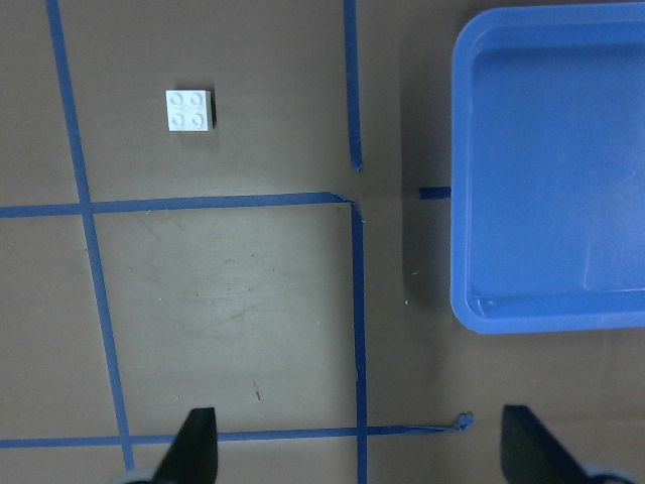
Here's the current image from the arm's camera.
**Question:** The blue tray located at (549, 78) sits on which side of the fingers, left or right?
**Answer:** Right, that's it.

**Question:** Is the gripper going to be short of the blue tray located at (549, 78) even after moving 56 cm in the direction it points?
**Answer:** No

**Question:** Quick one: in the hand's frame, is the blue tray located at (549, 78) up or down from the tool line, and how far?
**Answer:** Shift 17.0 cm up.

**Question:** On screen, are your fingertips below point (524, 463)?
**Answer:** No.

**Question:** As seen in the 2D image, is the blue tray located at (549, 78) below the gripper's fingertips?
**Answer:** No.

